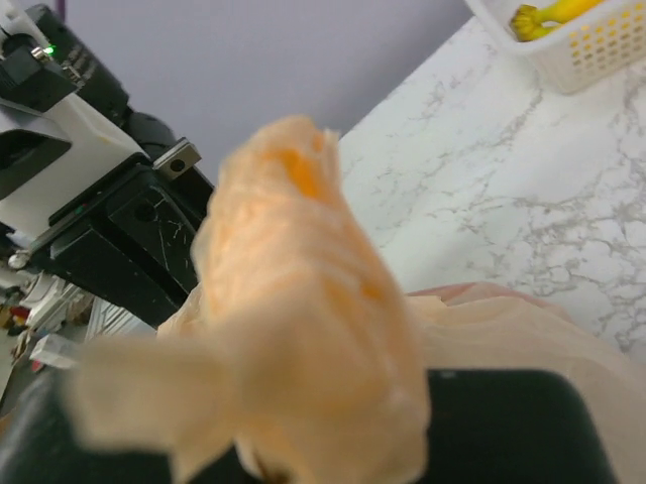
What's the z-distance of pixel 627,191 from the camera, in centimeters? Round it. about 35 centimeters
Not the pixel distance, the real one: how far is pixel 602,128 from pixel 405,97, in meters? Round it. about 0.31 meters
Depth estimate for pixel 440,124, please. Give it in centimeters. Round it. about 55 centimeters
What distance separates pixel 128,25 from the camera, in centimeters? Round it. about 58 centimeters
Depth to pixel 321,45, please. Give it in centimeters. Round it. about 67 centimeters
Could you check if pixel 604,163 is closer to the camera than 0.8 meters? yes
